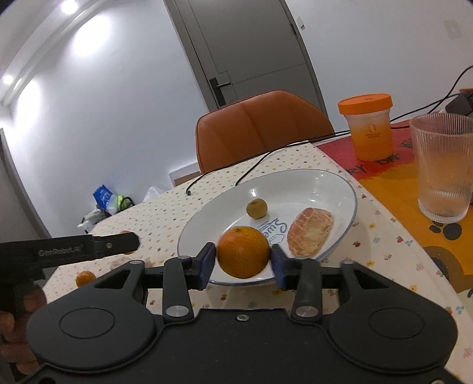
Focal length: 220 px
### in this photo, which way does the orange-lidded cup have to slide to end up at the small greenish-yellow fruit at pixel <256, 207>: right or left?
Left.

### Is a gripper opening of 0.05 meters too small to fit around the small greenish-yellow fruit at pixel <256, 207>?
Nope.

### Toward the small greenish-yellow fruit at pixel <256, 207> in the image: is the orange-lidded cup moved up or down?
Down.

